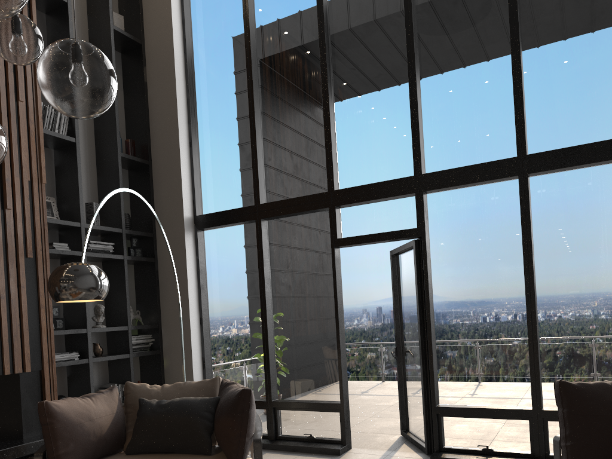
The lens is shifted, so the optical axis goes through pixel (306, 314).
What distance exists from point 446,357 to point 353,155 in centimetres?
210

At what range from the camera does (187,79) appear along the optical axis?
5849 millimetres

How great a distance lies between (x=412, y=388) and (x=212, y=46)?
4302mm

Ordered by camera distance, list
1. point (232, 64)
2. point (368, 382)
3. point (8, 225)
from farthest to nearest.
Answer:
point (368, 382) > point (232, 64) > point (8, 225)

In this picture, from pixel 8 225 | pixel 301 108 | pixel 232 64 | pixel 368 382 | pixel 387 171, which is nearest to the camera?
pixel 8 225

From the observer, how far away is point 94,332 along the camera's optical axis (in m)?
5.52

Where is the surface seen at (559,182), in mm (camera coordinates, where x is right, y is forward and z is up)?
(2030, 4185, 1057)

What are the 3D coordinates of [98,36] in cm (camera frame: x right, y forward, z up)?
(-222, 559, 297)

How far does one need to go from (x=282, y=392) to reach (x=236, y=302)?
112 cm

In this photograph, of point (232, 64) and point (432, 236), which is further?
point (232, 64)

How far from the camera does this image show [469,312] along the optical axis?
4549 mm

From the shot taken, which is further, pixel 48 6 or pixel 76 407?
pixel 48 6

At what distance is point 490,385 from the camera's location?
4.48m

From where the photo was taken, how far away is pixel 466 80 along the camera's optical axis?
14.8 ft

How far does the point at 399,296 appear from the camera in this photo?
546 centimetres

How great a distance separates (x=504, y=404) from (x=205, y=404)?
2.50 meters

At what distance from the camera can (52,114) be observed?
4.91m

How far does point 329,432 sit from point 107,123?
3976 mm

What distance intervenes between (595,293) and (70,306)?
4.71 m

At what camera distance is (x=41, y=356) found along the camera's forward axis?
4458mm

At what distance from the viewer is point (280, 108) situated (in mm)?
5402

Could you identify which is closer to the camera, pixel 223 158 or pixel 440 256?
pixel 440 256

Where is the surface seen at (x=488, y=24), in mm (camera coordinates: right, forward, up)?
(1539, 4409, 2448)
